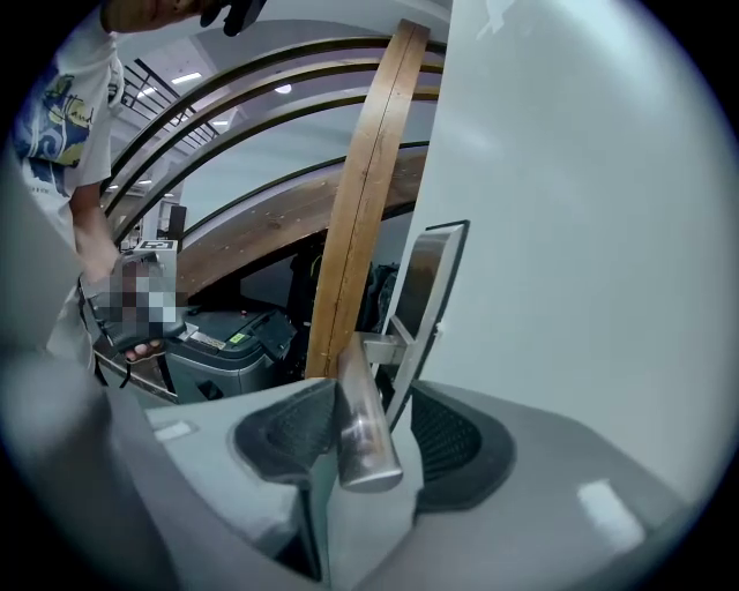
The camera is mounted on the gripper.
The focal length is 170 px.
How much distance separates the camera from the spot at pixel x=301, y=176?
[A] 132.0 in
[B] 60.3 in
B
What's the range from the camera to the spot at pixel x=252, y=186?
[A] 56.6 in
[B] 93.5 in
A
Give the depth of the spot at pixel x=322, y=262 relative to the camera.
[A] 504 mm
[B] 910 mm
A
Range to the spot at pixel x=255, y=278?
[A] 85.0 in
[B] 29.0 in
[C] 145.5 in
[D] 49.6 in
D
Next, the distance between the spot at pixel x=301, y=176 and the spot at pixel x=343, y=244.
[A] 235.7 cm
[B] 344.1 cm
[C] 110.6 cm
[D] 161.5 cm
D
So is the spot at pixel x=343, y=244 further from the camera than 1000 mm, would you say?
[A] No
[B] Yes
A
